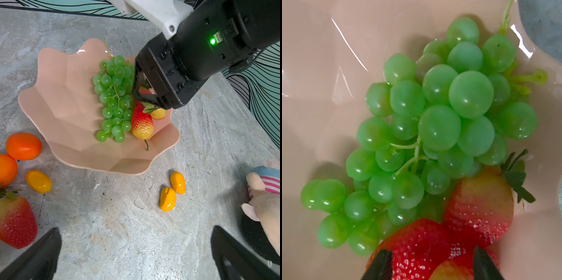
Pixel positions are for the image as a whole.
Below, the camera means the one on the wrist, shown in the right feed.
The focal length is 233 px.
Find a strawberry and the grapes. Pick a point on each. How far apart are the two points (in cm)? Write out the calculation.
Strawberry: at (413, 266), depth ≈ 12.4 cm
Grapes: at (430, 126), depth ≈ 9.7 cm
Gap across the image ≈ 7.0 cm
Depth gap = 12.4 - 9.7 = 2.7 cm
Straight-line distance = sqrt(gap across the image^2 + depth gap^2) = sqrt(7.0^2 + 2.7^2) = 7.5 cm
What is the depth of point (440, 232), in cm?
13.3
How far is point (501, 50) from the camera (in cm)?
11.8
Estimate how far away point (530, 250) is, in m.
0.140
